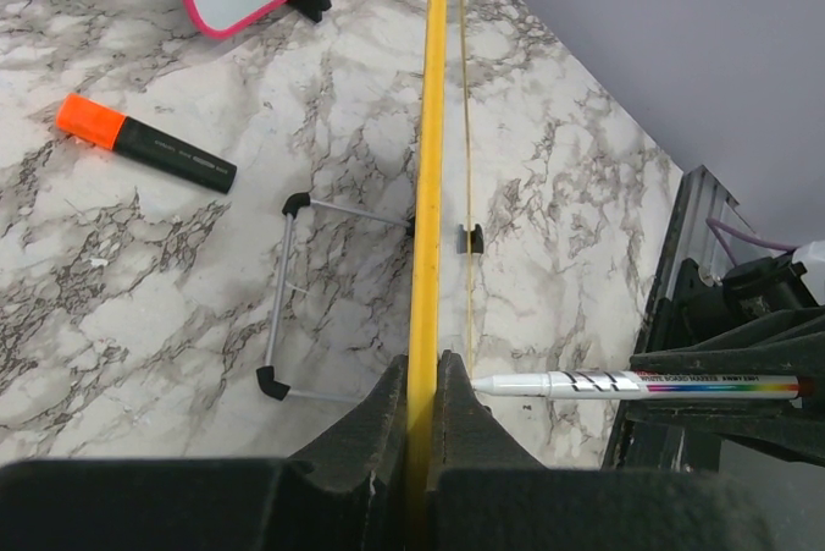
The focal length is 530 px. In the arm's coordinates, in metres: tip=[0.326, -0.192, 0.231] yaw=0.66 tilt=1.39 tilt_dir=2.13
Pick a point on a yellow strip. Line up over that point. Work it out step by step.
Yellow strip: at (430, 141)
Where the gripper would land: (255, 481)
Error right in the picture ≈ -0.017 m (measured parallel to the ground, though from here the point appears right of the landing spot)
Error up in the picture ≈ 0.052 m
Picture right, in the arm's axes = (cos(yaw), sin(yaw)) = (cos(0.66), sin(0.66)) = (0.790, 0.613)
Picture up, in the arm's axes = (-sin(yaw), cos(yaw)) = (-0.613, 0.790)
Move = error right * picture right + error up * picture up = -0.017 * (0.790, 0.613) + 0.052 * (-0.613, 0.790) = (-0.045, 0.031) m
New position = tip + move = (0.326, -0.192) + (-0.045, 0.031) = (0.281, -0.161) m
Length of the move = sqrt((-0.045)^2 + 0.031^2) = 0.055 m
Lined up before the move (within 0.02 m)? 0.055 >= 0.02, so no
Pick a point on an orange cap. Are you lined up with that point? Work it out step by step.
Orange cap: at (86, 119)
Where the gripper would land: (255, 481)
Error right in the picture ≈ -0.142 m
Error up in the picture ≈ 0.200 m
Picture right, in the arm's axes = (cos(yaw), sin(yaw)) = (cos(0.66), sin(0.66)) = (0.790, 0.613)
Picture up, in the arm's axes = (-sin(yaw), cos(yaw)) = (-0.613, 0.790)
Move = error right * picture right + error up * picture up = -0.142 * (0.790, 0.613) + 0.200 * (-0.613, 0.790) = (-0.235, 0.071) m
New position = tip + move = (0.326, -0.192) + (-0.235, 0.071) = (0.091, -0.121) m
Length of the move = sqrt((-0.235)^2 + 0.071^2) = 0.245 m
Lined up (within 0.02 m)? 0.245 >= 0.02, so no
